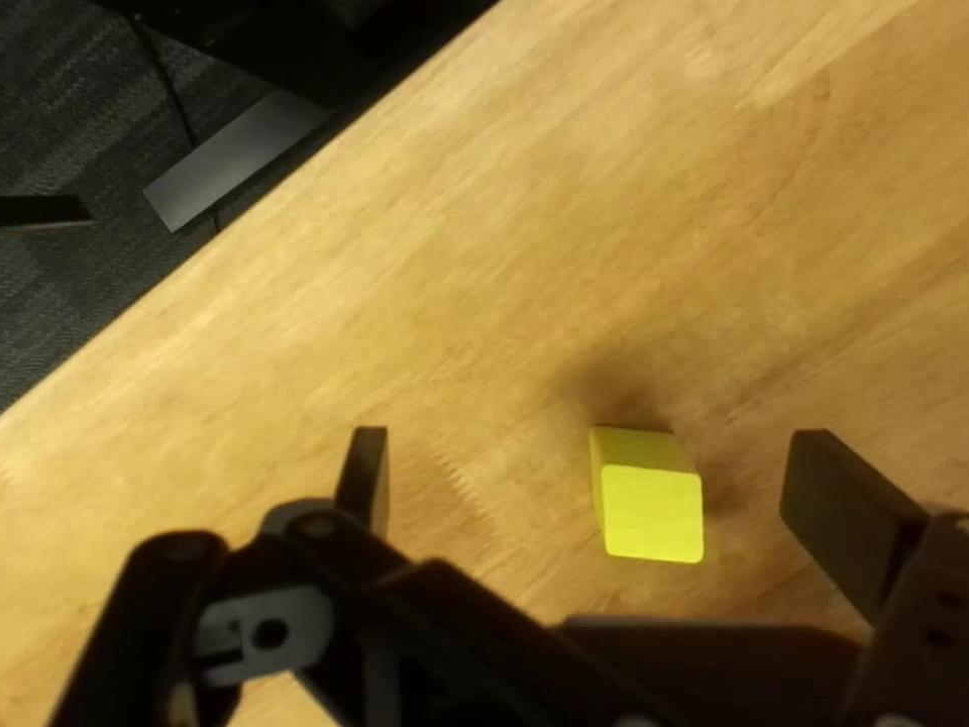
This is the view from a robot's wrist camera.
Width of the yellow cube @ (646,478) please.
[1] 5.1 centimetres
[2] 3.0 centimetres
2
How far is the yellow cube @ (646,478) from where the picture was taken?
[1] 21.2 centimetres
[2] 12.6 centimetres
1
